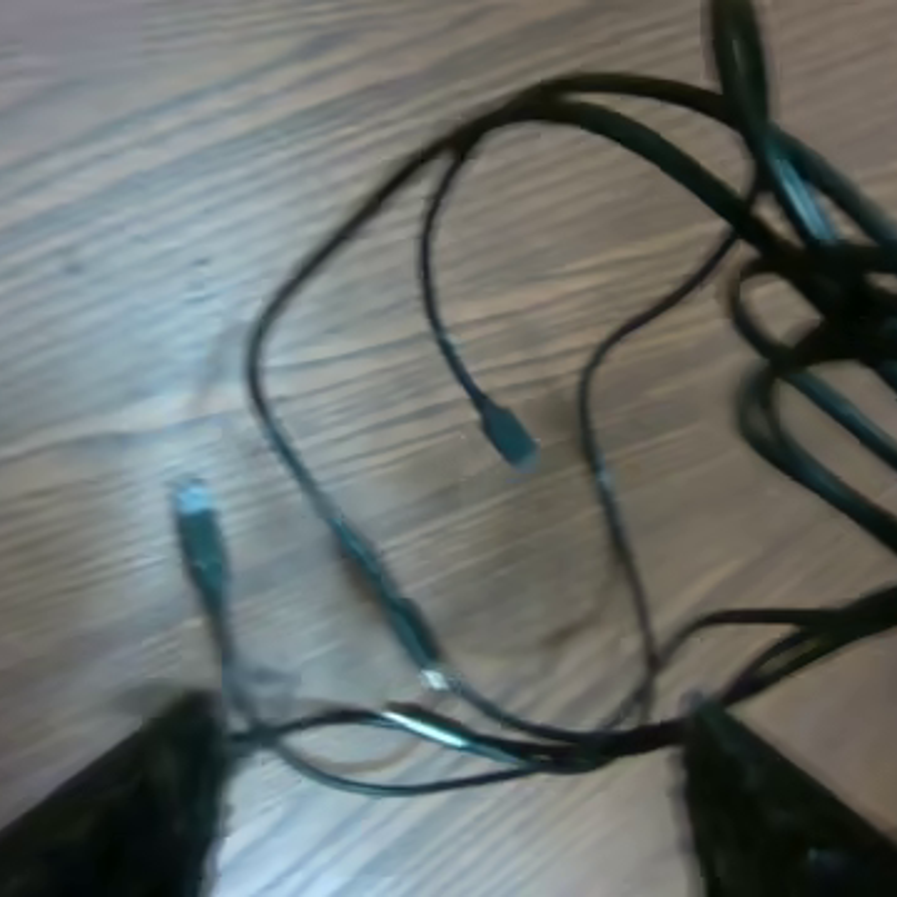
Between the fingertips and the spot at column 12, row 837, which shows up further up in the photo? The fingertips are further up in the photo.
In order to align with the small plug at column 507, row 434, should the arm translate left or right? It's right for the small plug at column 507, row 434.
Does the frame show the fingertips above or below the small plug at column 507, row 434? In the frame, the fingertips are below the small plug at column 507, row 434.
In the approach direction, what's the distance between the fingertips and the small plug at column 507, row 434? Approx. 25.2 cm.
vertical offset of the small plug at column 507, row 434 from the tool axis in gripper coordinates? You'd move 7.9 cm down.
